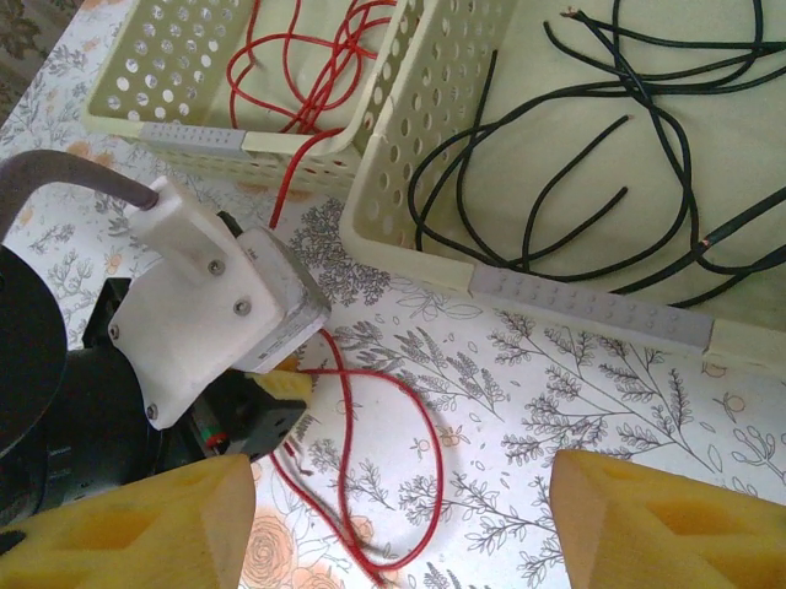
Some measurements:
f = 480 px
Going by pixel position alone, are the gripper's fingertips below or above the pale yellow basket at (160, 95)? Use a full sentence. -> The gripper's fingertips appear below the pale yellow basket at (160, 95) in the picture.
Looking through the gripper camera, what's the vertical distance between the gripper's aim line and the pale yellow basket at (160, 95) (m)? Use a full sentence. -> To bring the jaws onto the pale yellow basket at (160, 95) vertically in the wrist view, the gripper should travel 0.057 m up.
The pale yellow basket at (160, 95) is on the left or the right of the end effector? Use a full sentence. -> From the hand's current position, the pale yellow basket at (160, 95) is to the left.
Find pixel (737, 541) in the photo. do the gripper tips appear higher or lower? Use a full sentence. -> In the photo, the gripper tips appear higher than pixel (737, 541).
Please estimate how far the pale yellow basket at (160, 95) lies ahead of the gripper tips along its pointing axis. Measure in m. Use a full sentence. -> The pale yellow basket at (160, 95) lies ahead of the gripper tips, along the gripper axis, by 0.307 m.
